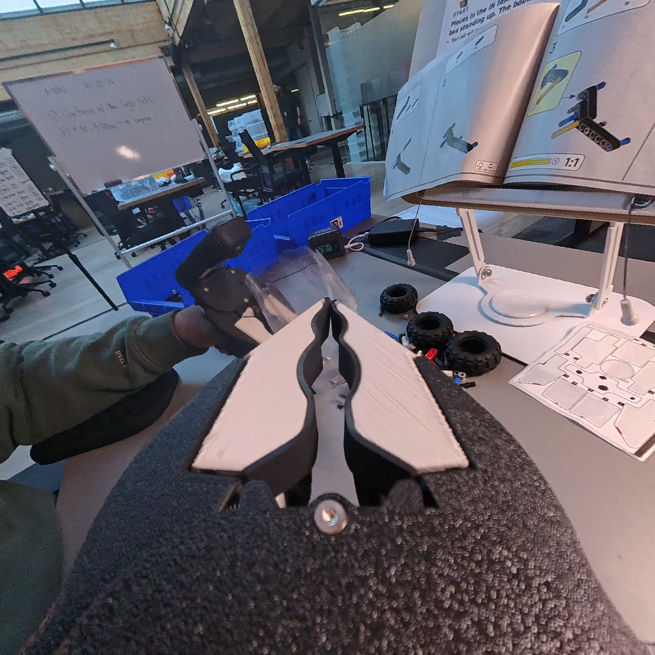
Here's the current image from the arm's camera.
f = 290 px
The depth of the spot at pixel column 388, row 72 is 175.6 inches.
In this image, the depth of the spot at pixel column 448, row 378 is roughly 3.4 inches.
Out of the spot at pixel column 291, row 527 and the spot at pixel column 646, row 18, closest to the camera is the spot at pixel column 291, row 527.
From the lens, the spot at pixel column 570, row 330 is about 12.5 inches away.
Going straight from the spot at pixel column 15, row 236 to the spot at pixel column 646, row 18 covers 242.6 inches.
The distance of the spot at pixel column 448, row 378 from the spot at pixel column 182, row 242 is about 30.7 inches.
The camera is separated from the spot at pixel column 182, row 242 by 28.5 inches.
